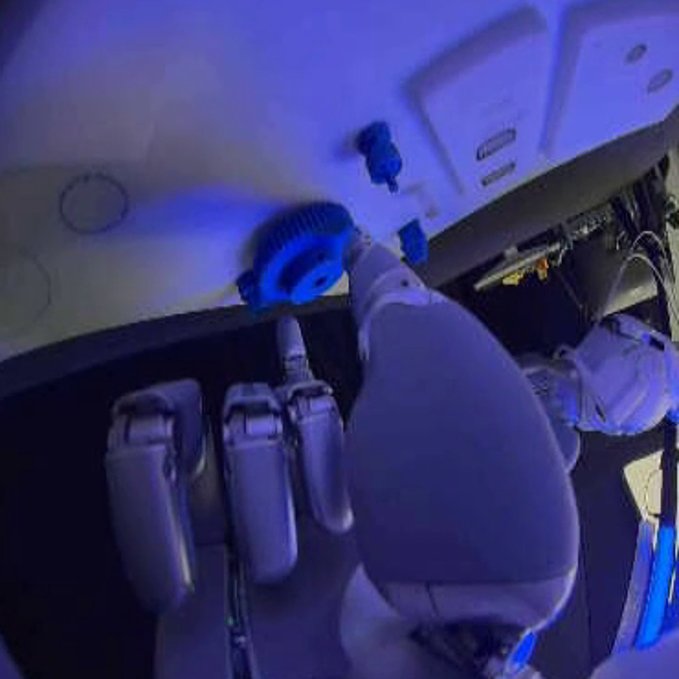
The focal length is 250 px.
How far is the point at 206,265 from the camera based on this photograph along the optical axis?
0.12 m

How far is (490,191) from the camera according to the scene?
0.16 m

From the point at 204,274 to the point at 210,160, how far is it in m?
0.07

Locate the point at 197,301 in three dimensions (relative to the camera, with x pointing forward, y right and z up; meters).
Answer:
(0.150, -0.094, 0.021)

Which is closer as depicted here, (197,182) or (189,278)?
(197,182)

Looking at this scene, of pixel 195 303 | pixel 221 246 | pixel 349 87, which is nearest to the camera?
pixel 349 87

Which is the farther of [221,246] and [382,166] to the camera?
[221,246]

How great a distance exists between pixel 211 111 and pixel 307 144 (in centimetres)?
3.7

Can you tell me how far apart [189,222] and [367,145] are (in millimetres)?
76

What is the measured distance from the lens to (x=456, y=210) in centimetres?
18.5

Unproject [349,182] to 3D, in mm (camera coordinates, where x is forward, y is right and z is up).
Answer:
(113, 4, 62)

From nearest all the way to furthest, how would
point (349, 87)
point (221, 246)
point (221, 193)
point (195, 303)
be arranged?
point (349, 87) → point (221, 193) → point (221, 246) → point (195, 303)

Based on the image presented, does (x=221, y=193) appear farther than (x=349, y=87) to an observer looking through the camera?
Yes

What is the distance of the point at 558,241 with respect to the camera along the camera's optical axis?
3.036 feet

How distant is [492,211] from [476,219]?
0.02m

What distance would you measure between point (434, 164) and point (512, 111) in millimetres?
49

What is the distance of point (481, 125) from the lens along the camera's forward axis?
85 millimetres

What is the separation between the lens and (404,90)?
70 mm

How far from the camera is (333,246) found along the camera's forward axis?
0.12 metres

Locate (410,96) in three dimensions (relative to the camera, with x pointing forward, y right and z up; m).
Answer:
(0.072, 0.024, 0.072)

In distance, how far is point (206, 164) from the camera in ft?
0.23

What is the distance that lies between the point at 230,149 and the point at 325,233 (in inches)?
2.28

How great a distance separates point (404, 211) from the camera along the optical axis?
16.1 centimetres
